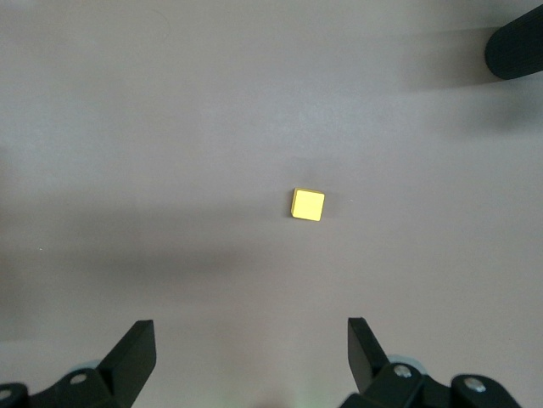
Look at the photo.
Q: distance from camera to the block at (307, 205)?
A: 59.2 cm
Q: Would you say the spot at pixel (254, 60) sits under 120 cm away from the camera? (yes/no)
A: yes
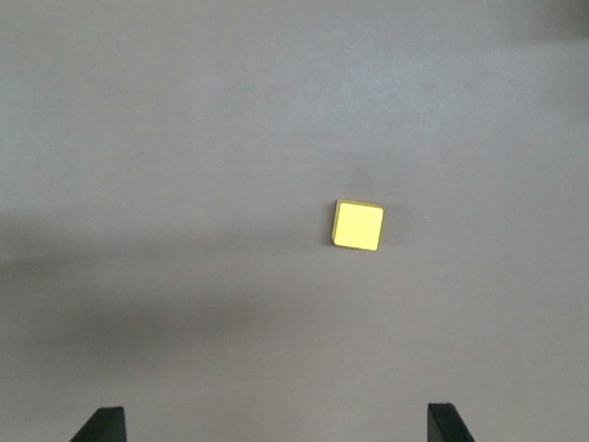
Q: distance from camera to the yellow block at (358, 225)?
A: 58.8 cm
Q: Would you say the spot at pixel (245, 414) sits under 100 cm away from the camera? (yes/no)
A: yes
